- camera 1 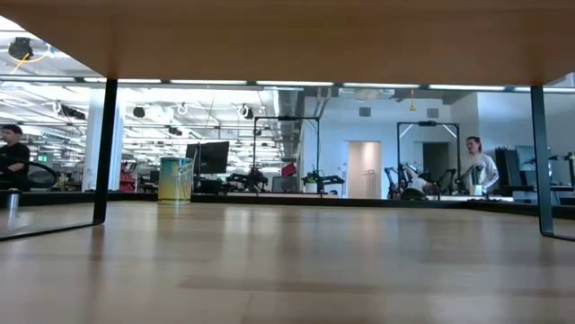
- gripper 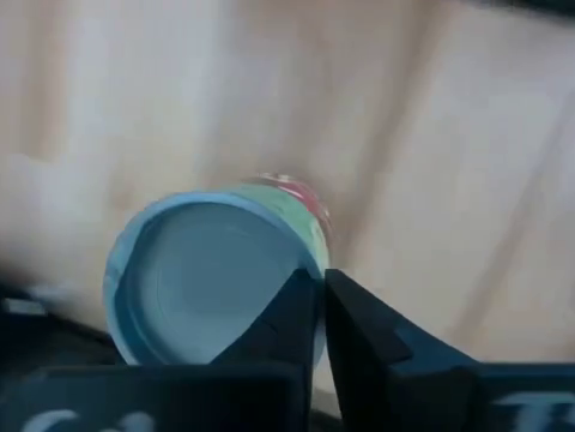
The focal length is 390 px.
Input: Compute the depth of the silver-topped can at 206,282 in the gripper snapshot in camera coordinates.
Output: Estimated at 119mm.
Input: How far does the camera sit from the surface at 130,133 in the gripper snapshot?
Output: 236mm.
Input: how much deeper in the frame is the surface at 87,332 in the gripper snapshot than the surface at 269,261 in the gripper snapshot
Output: The surface at 87,332 in the gripper snapshot is 150mm farther back.
